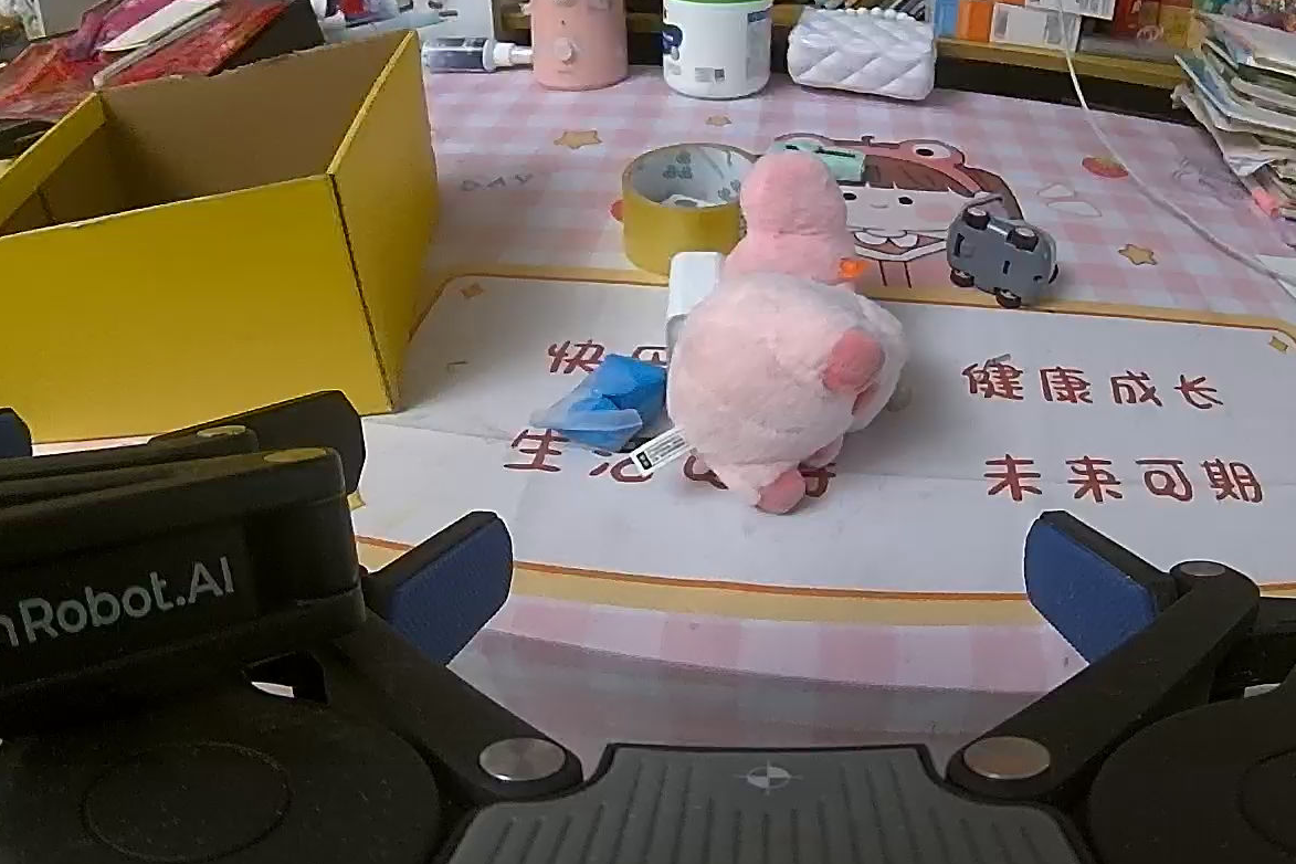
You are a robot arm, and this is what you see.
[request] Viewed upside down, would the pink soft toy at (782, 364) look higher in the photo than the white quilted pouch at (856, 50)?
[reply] yes
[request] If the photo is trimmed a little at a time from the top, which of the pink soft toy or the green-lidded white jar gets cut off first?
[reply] the green-lidded white jar
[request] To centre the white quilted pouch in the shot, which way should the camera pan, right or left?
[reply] right
